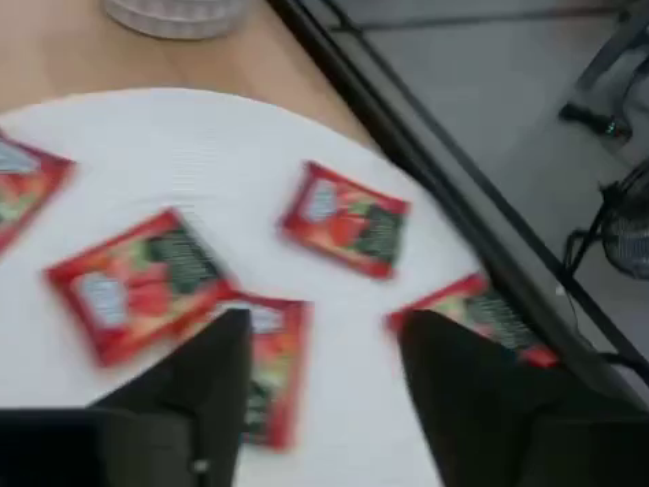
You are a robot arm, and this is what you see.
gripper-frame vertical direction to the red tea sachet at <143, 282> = down
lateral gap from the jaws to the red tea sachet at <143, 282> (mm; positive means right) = -84
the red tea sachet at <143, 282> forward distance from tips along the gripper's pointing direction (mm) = 111
